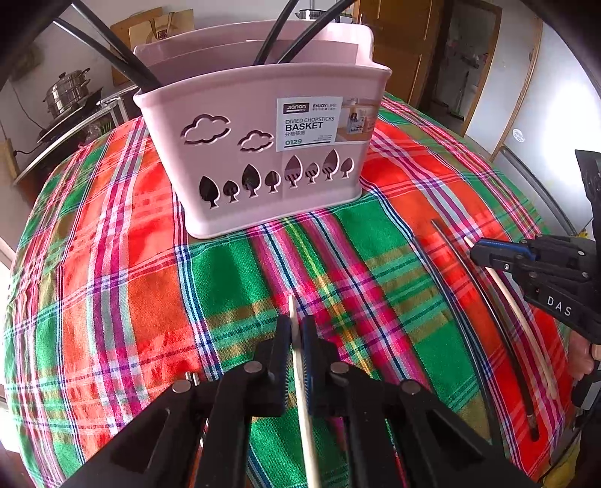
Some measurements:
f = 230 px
Input: Would the spot at pixel column 382, row 229 be farther from the viewpoint than the spot at pixel column 193, row 201? Write 1 for yes and 0 for no.
Output: 1
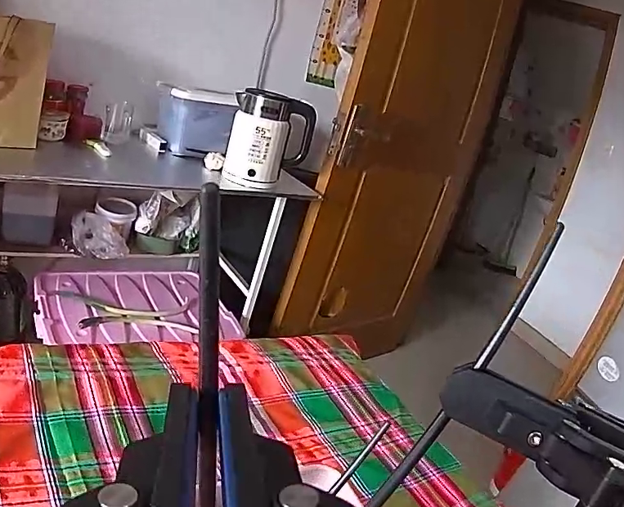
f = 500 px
Input: Would the spot at pixel column 364, row 321 be farther from the viewpoint than the spot at pixel column 615, row 153? Write 1 for yes and 0 for no.
Output: 0
